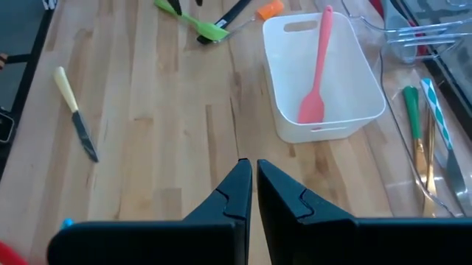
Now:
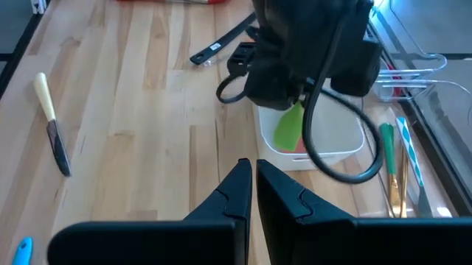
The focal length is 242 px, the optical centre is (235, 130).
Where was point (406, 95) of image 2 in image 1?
[432, 53]
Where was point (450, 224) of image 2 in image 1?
on the gripper
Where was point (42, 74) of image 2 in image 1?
[61, 68]
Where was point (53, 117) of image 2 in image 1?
[76, 108]
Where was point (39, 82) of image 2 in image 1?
[59, 76]
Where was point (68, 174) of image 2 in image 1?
[96, 160]
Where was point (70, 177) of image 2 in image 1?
[98, 162]
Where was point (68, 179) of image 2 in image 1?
[96, 165]
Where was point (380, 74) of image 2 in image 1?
[401, 33]
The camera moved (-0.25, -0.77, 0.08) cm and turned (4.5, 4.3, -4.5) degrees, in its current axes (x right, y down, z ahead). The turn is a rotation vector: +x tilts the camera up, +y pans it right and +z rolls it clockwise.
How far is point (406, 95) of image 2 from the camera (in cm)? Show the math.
Match in image 1: (432, 53)
Lens distortion: small
With the camera's turn undone = (432, 53) rotated by (-4.5, -4.3, 4.5) degrees = (405, 91)
Disparity in y = 91 − 95 = -4 px, too small to triangulate
Depth by eye ≈ 45.1 cm
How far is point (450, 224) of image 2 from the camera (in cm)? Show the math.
Match in image 1: it moves with the camera, so can't triangulate
Depth by eye ≈ 3.5 cm
